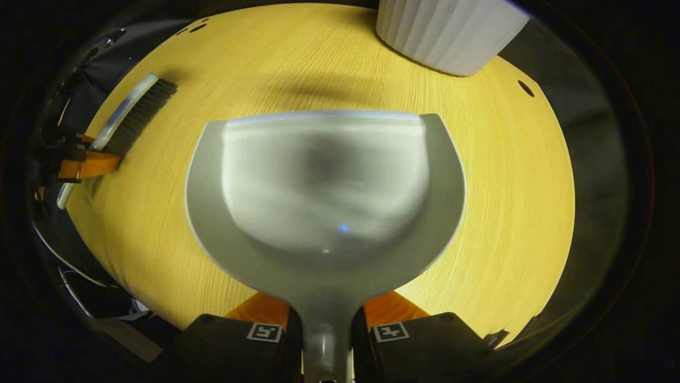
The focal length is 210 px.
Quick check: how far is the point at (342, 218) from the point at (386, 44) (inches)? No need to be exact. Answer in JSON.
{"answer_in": 11}
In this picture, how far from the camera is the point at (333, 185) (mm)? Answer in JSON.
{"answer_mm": 156}
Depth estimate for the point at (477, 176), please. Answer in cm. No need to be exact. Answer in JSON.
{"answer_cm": 18}
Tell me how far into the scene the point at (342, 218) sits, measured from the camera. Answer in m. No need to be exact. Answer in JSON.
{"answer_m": 0.15}
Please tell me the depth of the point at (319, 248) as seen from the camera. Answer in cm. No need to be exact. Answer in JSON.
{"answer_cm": 15}
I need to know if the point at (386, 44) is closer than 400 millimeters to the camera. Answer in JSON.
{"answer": true}
